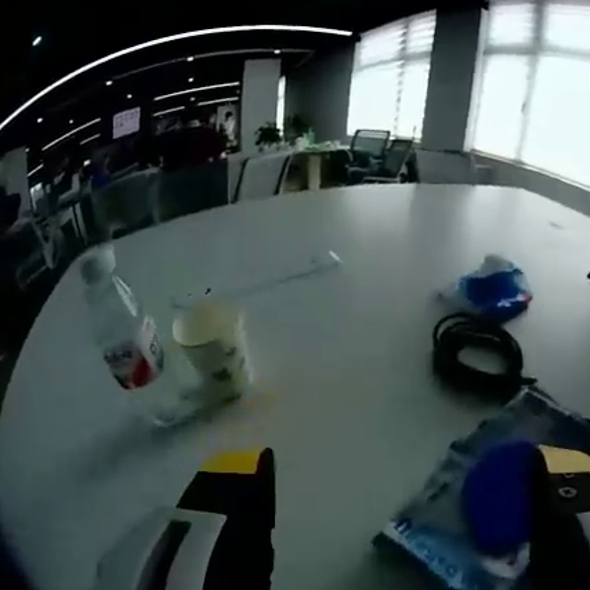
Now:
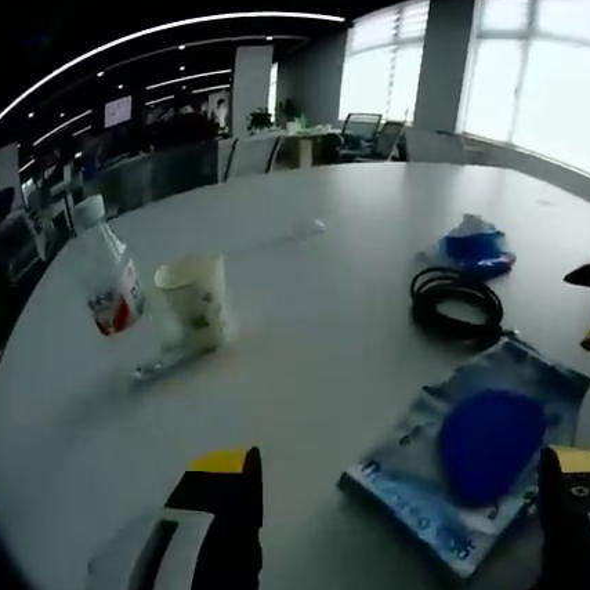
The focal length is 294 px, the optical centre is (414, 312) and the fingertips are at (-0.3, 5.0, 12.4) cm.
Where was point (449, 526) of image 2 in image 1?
[474, 573]
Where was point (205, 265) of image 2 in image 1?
[225, 317]
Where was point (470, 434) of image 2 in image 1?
[493, 487]
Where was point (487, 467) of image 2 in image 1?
[507, 518]
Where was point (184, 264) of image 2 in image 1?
[204, 317]
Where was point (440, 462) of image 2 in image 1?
[465, 514]
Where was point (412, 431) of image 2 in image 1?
[440, 489]
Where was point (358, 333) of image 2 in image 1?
[381, 384]
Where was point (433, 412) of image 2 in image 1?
[458, 468]
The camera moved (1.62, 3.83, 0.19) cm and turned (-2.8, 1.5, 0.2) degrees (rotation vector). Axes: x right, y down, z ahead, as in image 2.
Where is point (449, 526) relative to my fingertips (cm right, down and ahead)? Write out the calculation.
Same point in image 1: (474, 573)
Lens distortion: too large to triangulate
Depth by eye ≈ 14.3 cm
Right of the camera ≈ 2.2 cm
Down from the camera ≈ 13.0 cm
Offset = (right, down, depth) − fingertips = (2.2, 13.0, 14.3) − (-0.3, 5.0, 12.4) = (2.5, 8.0, 1.9) cm
Would the fingertips close on that exact spot? no
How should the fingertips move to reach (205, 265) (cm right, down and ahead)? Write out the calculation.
Same point in image 1: (225, 317)
Lens distortion: too large to triangulate
Depth by eye ≈ 22.6 cm
Right of the camera ≈ -20.0 cm
Down from the camera ≈ -4.5 cm
Offset = (right, down, depth) − fingertips = (-20.0, -4.5, 22.6) − (-0.3, 5.0, 12.4) = (-19.7, -9.5, 10.2) cm
Would the fingertips close on that exact spot? no
